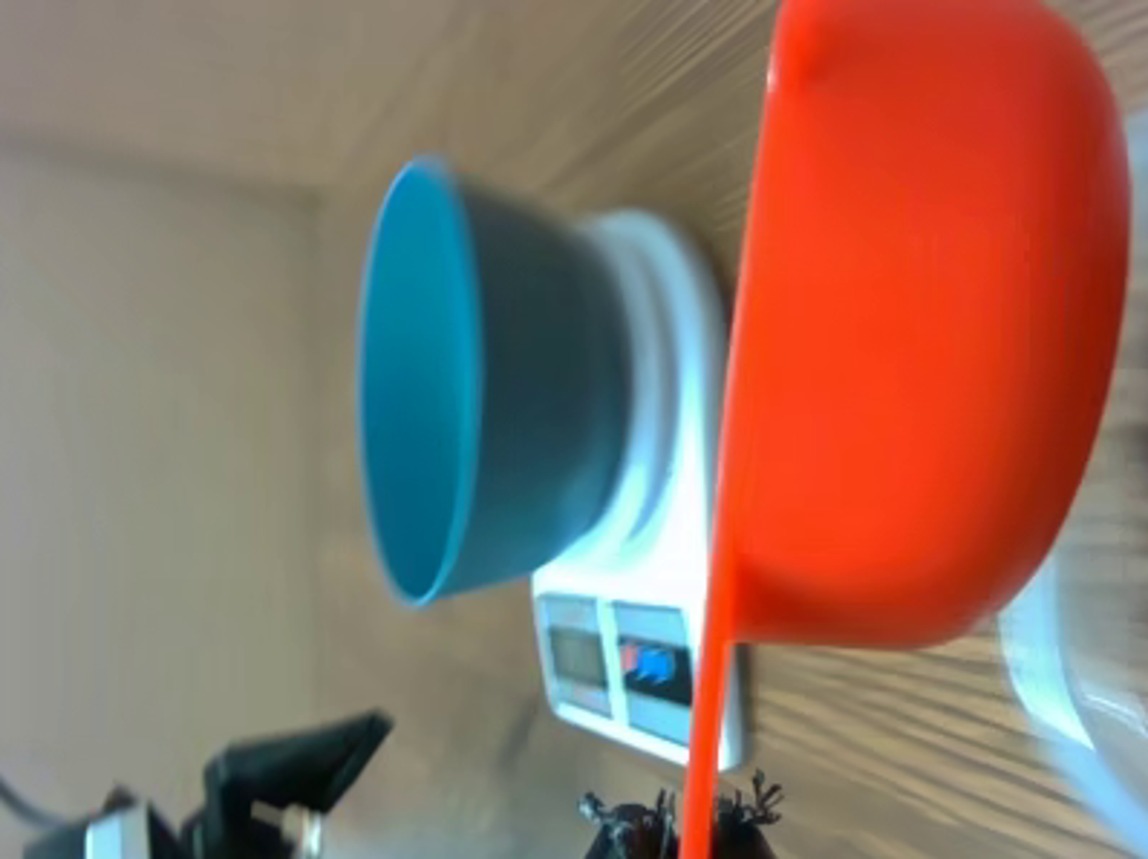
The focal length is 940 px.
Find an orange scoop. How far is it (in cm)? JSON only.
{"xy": [933, 269], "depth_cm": 8.1}
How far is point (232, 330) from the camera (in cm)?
99.1
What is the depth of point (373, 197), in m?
0.828
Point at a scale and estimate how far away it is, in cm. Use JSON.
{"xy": [618, 592], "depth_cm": 38.4}
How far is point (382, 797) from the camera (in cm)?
81.4
